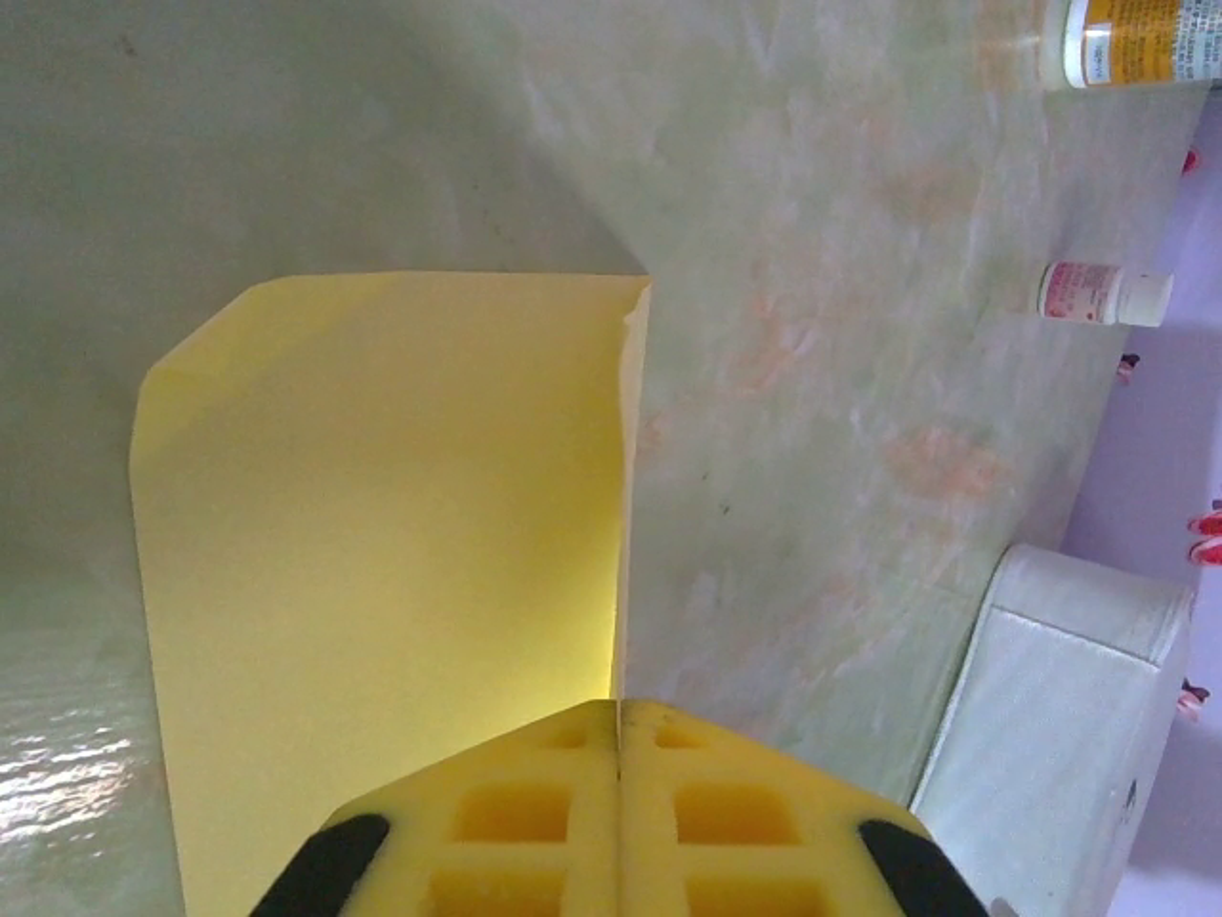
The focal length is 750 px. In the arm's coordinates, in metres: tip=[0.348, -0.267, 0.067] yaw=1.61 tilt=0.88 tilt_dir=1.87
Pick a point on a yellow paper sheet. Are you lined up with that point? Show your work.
Yellow paper sheet: pixel (379, 459)
Going straight down, the gripper lands at: (392, 569)
Gap right in the image: about -0.001 m
Gap up in the image: about 0.020 m
Image right, in the arm's axes = (cos(yaw), sin(yaw)) = (cos(1.61), sin(1.61)) = (-0.039, 0.999)
Image up, in the arm's axes = (-sin(yaw), cos(yaw)) = (-0.999, -0.039)
Move = gap right * image right + gap up * image up = -0.001 * (-0.039, 0.999) + 0.020 * (-0.999, -0.039) = (-0.020, -0.002) m
Target = tip + move = (0.348, -0.267) + (-0.020, -0.002) = (0.328, -0.269) m
Distance to move = sqrt((-0.020)^2 + (-0.002)^2) = 0.02010 m
Lined up (within 0.02 m)? 0.02010 >= 0.02, so no
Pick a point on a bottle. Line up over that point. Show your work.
Bottle: pixel (1096, 295)
Going straight down, the gripper lands at: (392, 569)
Gap right in the image: about 0.364 m
Gap up in the image: about 0.024 m
Image right, in the arm's axes = (cos(yaw), sin(yaw)) = (cos(1.61), sin(1.61)) = (-0.039, 0.999)
Image up, in the arm's axes = (-sin(yaw), cos(yaw)) = (-0.999, -0.039)
Move = gap right * image right + gap up * image up = 0.364 * (-0.039, 0.999) + 0.024 * (-0.999, -0.039) = (-0.038, 0.363) m
Target = tip + move = (0.348, -0.267) + (-0.038, 0.363) = (0.310, 0.096) m
Distance to move = sqrt((-0.038)^2 + 0.363^2) = 0.365 m
Lined up already (within 0.02 m)? 0.365 >= 0.02, so no
